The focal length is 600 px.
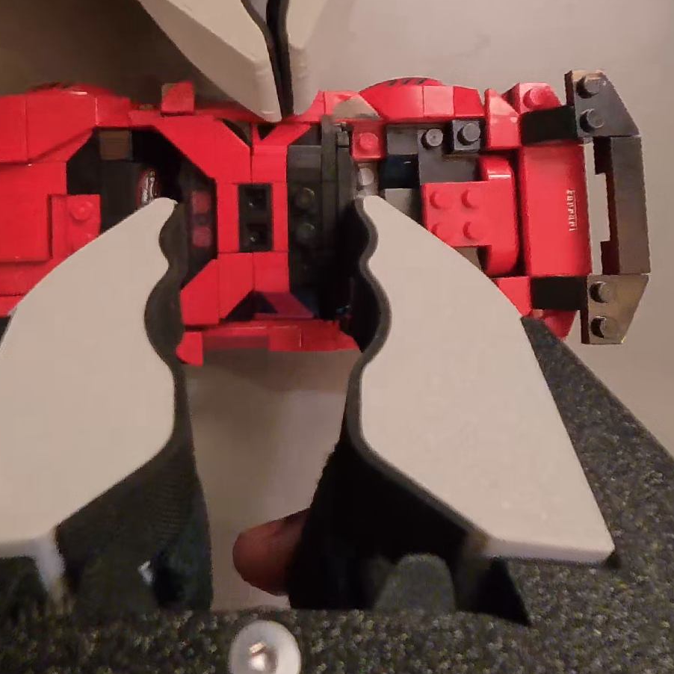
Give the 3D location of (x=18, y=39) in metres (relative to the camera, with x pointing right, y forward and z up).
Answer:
(-0.092, 0.153, 0.086)

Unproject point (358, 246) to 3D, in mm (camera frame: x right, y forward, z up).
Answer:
(4, 124, 20)

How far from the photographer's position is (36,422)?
0.07 meters

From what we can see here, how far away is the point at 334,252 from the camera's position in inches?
5.58

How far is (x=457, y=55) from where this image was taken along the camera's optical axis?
0.18 m

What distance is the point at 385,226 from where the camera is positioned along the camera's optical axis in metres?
0.12

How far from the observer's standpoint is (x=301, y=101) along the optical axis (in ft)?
0.44

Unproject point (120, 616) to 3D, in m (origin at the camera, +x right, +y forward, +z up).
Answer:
(-0.021, 0.059, -0.025)

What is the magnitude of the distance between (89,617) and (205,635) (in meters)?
0.01

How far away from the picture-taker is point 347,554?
0.10 meters

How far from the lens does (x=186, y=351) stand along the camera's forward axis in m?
0.14

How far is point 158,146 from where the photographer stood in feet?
0.47

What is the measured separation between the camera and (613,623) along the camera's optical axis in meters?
0.06
